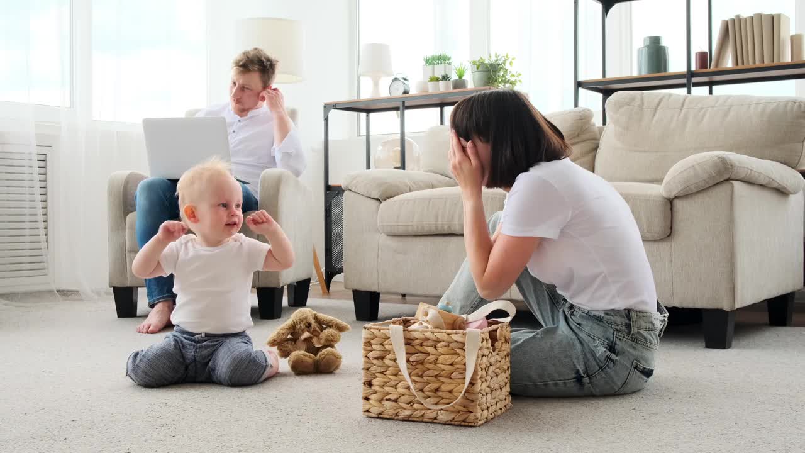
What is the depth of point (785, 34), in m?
2.900
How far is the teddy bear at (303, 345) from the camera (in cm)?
185.3
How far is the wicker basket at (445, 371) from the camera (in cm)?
133.0
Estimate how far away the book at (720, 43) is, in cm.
302.9
